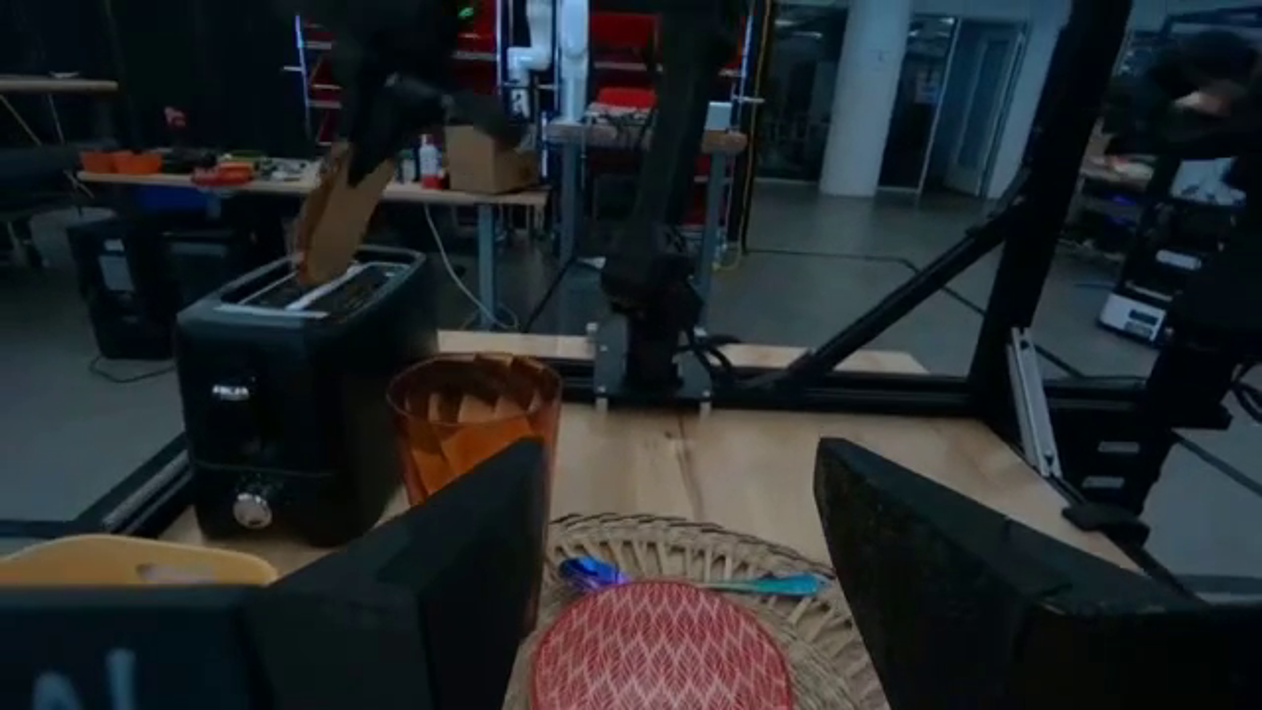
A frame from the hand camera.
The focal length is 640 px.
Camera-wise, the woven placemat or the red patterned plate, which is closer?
the red patterned plate
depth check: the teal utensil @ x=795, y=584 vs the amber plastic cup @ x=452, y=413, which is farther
the teal utensil
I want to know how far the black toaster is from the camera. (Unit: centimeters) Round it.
approx. 42cm
